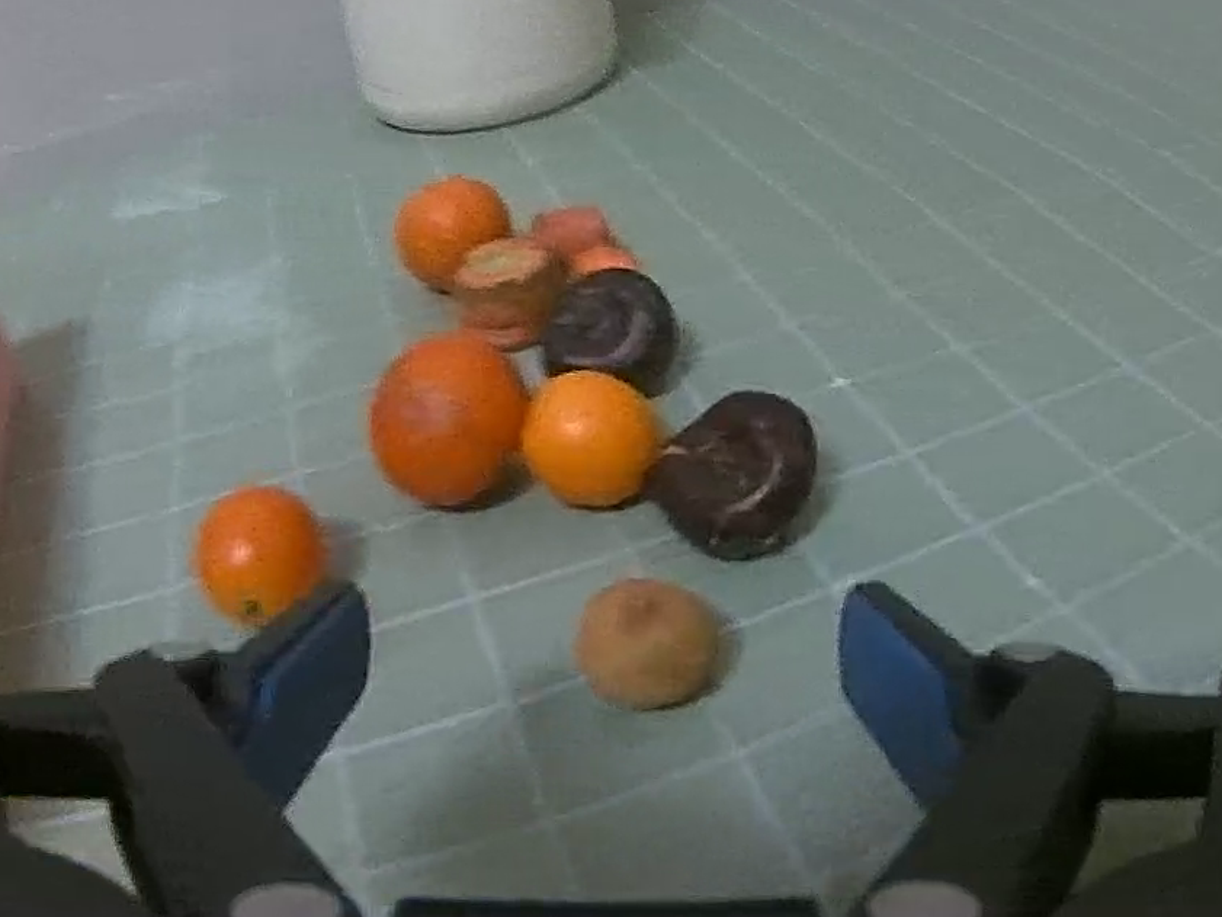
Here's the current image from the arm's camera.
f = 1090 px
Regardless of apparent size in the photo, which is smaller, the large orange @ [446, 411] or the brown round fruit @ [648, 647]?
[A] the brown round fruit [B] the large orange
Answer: A
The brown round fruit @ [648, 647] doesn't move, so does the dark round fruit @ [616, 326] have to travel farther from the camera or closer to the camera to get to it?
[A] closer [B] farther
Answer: A
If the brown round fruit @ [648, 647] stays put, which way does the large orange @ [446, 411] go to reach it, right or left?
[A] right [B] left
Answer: A
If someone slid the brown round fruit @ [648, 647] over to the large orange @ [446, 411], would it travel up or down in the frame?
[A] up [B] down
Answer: A
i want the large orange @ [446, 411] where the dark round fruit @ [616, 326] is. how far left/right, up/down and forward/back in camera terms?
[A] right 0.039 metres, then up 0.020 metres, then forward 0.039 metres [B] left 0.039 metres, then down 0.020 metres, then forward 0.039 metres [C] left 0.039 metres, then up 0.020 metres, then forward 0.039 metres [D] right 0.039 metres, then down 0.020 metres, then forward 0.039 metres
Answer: A
